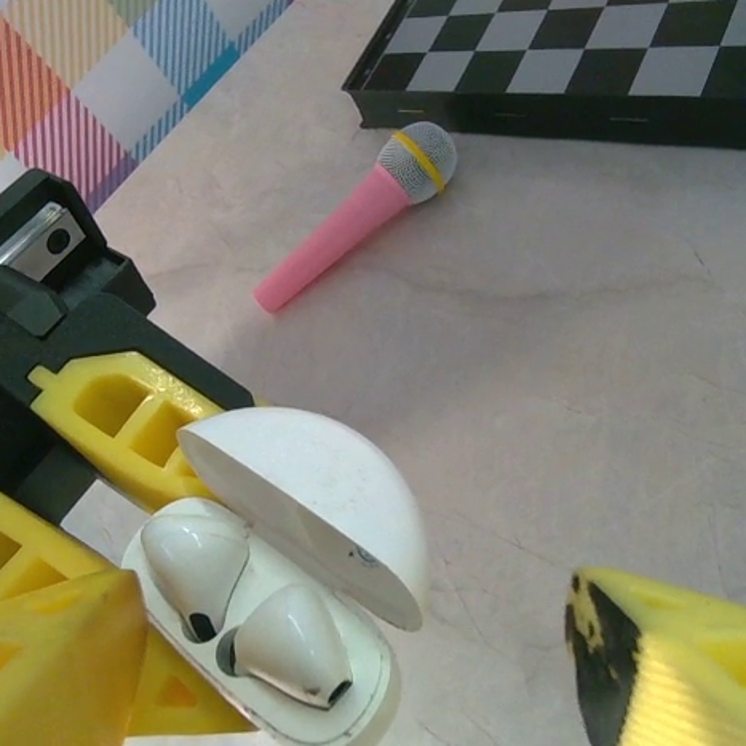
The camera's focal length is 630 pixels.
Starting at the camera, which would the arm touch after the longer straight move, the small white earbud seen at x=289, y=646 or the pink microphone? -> The pink microphone
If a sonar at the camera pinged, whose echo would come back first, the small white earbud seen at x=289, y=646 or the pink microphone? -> The small white earbud
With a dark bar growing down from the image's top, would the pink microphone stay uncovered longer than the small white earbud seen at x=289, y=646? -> No
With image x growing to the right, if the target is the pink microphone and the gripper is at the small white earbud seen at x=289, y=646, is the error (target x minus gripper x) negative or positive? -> Positive
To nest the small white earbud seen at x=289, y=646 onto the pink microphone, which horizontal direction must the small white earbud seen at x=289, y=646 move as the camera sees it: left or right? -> Right
